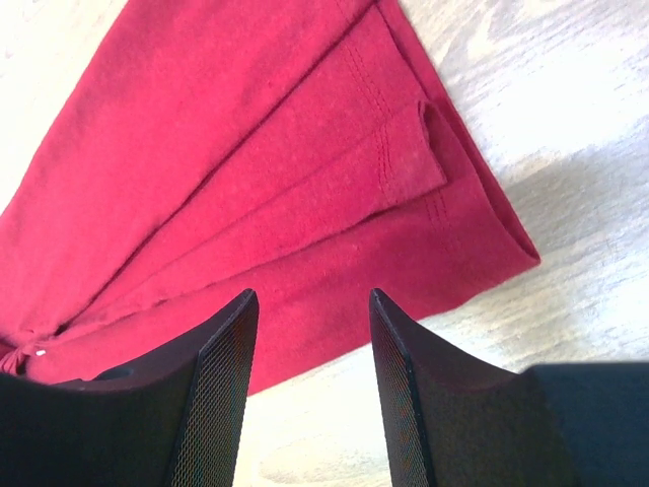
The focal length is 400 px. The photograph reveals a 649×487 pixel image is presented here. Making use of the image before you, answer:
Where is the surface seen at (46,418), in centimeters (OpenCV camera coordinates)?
(-3.2, 1.9, 4.4)

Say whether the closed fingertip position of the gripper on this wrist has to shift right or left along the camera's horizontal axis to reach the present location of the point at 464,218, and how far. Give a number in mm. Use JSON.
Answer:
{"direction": "right", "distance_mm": 63}

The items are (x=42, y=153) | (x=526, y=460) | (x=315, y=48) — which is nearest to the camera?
(x=526, y=460)

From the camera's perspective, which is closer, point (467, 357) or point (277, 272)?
point (467, 357)

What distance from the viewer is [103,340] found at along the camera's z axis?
0.314 metres

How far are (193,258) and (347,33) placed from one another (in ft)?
0.505

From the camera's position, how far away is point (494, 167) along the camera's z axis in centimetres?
16.3

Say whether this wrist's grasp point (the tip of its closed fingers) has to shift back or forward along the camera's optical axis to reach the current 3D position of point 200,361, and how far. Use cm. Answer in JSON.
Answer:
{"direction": "back", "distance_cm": 6.4}

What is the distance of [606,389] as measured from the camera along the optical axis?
32 millimetres

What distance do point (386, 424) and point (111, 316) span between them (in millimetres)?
254

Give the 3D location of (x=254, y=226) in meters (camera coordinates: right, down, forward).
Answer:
(-0.040, -0.010, 0.219)

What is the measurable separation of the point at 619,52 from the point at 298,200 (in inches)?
5.51

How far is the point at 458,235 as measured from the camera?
168 millimetres

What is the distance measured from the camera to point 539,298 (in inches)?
6.40

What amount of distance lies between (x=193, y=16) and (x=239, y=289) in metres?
0.155

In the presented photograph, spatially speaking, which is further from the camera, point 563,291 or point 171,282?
point 171,282

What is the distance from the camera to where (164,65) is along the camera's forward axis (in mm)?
234

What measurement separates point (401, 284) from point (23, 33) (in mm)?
351

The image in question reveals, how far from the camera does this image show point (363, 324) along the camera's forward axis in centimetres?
19.9

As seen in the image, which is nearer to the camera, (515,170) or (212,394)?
(212,394)

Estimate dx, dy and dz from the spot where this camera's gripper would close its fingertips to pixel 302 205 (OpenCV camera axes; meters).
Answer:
(-0.006, -0.040, 0.051)

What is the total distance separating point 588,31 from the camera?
5.53 inches

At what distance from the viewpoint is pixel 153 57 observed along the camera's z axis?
0.777 ft

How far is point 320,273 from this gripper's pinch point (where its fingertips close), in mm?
56

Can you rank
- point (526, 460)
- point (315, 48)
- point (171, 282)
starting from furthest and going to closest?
1. point (171, 282)
2. point (315, 48)
3. point (526, 460)

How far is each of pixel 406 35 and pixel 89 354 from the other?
334 millimetres

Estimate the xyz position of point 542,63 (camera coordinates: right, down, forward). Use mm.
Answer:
(81, -69, 149)
